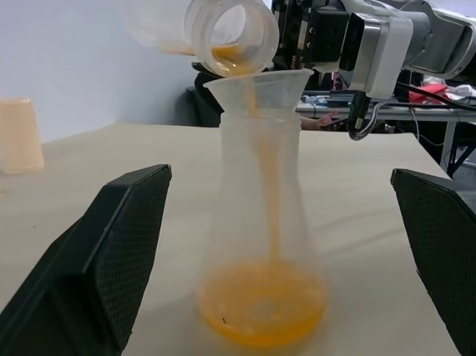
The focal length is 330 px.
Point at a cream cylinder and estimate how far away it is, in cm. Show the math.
Position in the image: (17, 132)
Endpoints: (10, 98), (25, 172)
Span in the image = sqrt((25 - 10)**2 + (172 - 98)**2) = 76 px
True span ~ 11.9 cm
Depth = focal length * true span / span in the image = 330 * 11.9 / 76 = 51.7 cm
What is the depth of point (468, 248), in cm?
6.6
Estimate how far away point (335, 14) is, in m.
0.200
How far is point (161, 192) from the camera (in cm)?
9.2
